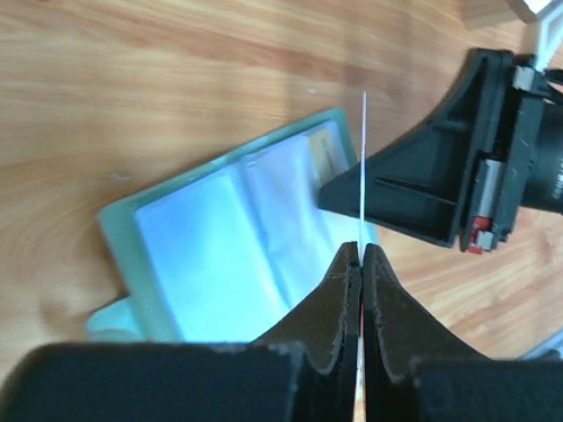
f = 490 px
[INFO] point (x=356, y=167) z distance from camera: 26.6 centimeters
[INFO] farther one between point (x=76, y=117) and point (x=417, y=21): point (x=417, y=21)
[INFO] measured distance point (x=356, y=167) to point (x=417, y=21): 16.8 centimeters
[INFO] farther-by point (x=108, y=312) vs point (x=323, y=280): 10.9 centimeters
[INFO] camera range to point (x=338, y=328): 8.3 centimeters
